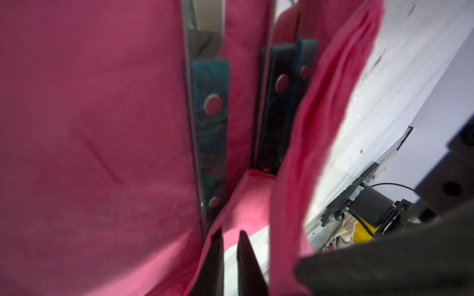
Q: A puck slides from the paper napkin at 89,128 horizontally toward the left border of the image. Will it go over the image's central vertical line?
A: no
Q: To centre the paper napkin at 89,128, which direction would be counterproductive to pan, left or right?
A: right
